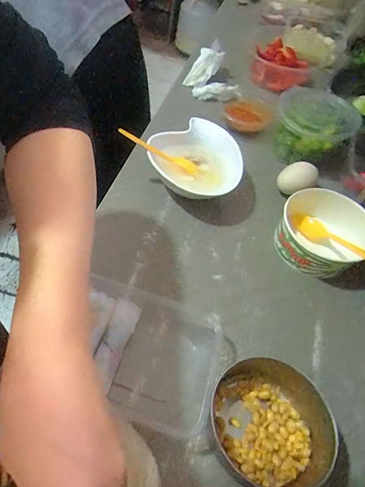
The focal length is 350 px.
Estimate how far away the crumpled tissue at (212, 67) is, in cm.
61.0
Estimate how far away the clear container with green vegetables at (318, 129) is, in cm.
49.9
